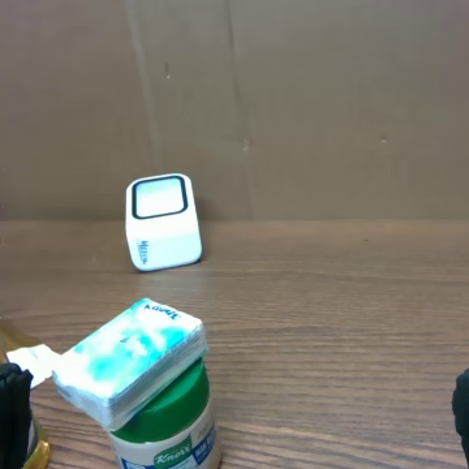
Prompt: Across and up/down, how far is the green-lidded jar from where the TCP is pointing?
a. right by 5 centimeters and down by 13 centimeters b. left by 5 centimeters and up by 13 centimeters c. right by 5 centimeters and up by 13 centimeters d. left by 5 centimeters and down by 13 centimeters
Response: d. left by 5 centimeters and down by 13 centimeters

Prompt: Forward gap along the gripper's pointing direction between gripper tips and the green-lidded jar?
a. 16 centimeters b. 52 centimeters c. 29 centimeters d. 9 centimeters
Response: d. 9 centimeters

